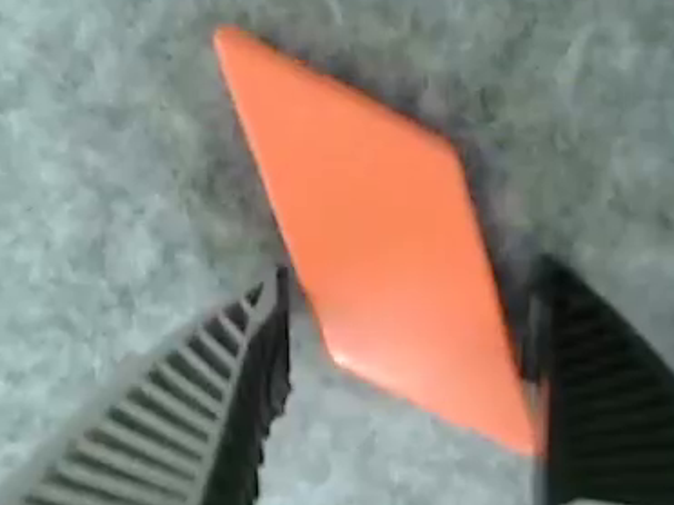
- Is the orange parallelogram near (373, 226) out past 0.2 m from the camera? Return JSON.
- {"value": false}
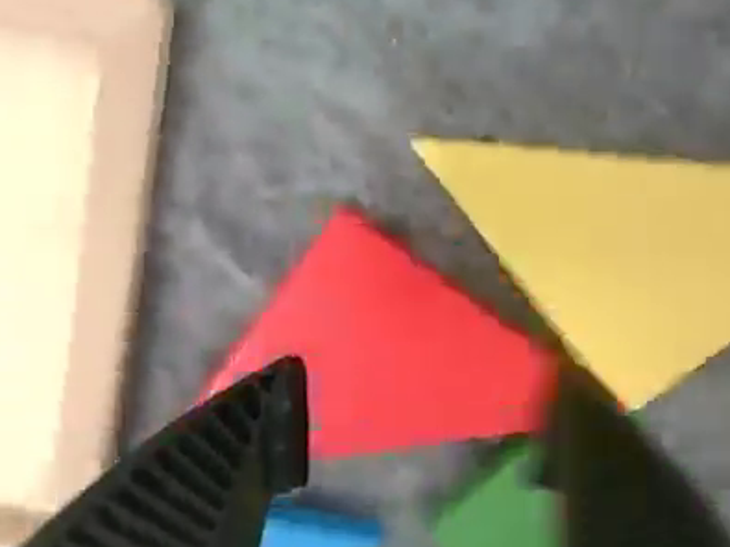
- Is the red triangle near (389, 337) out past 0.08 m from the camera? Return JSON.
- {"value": true}
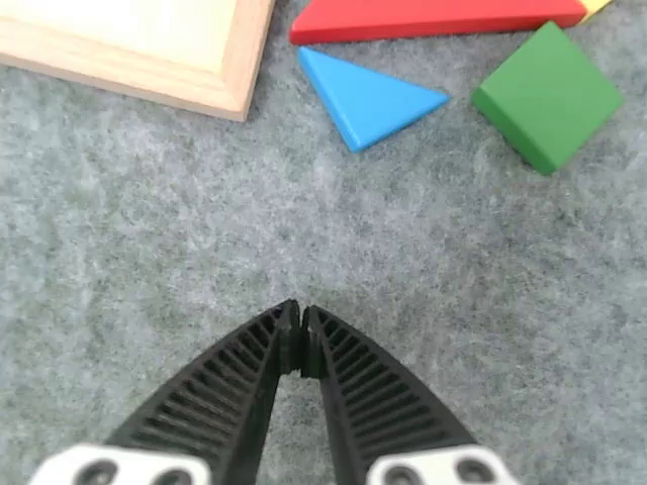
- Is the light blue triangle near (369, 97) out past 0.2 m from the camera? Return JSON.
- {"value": false}
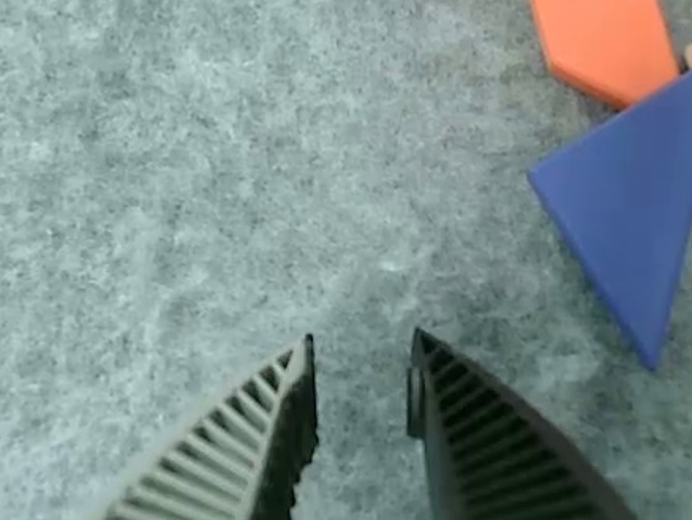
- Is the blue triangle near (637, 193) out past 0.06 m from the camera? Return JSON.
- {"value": true}
